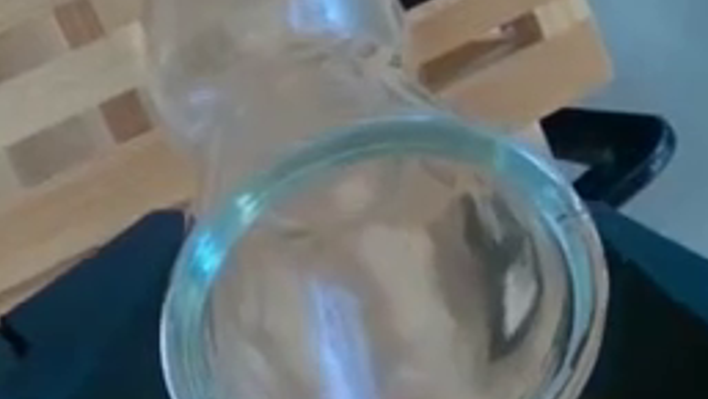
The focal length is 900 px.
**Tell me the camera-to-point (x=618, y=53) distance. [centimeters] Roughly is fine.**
138

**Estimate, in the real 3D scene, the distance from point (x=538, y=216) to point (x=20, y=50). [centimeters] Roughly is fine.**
17

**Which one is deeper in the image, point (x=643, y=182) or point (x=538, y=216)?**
point (x=643, y=182)

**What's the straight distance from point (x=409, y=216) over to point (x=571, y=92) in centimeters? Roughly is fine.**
17

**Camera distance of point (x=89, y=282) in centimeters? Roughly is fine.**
8

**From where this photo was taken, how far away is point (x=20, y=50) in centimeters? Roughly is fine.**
22

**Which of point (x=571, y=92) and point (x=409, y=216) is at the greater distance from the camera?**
point (x=571, y=92)

